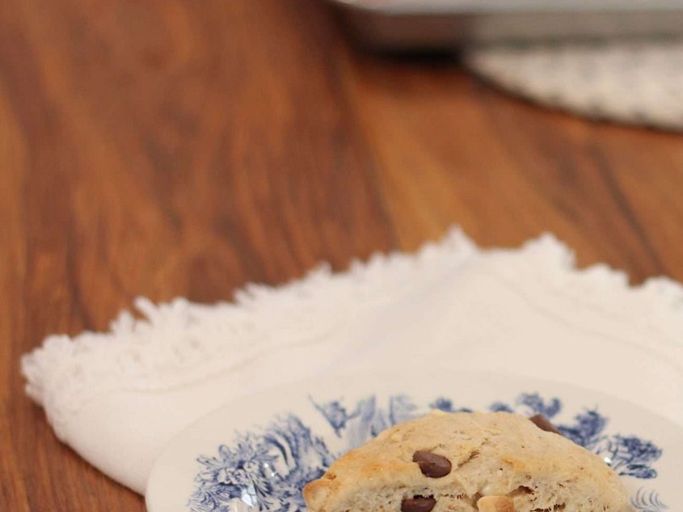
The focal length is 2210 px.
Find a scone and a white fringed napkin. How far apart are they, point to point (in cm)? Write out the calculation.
Scone: at (461, 495), depth ≈ 63.5 cm
White fringed napkin: at (393, 338), depth ≈ 77.9 cm
Gap in the image plane ≈ 5.7 cm
Depth gap = 77.9 - 63.5 = 14.4 cm
Total distance = √(gap in the image plane² + depth gap²) = √(5.7² + 14.4²) = 15.5 cm
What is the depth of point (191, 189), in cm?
95.8
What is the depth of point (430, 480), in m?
0.633
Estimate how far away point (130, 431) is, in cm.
71.0
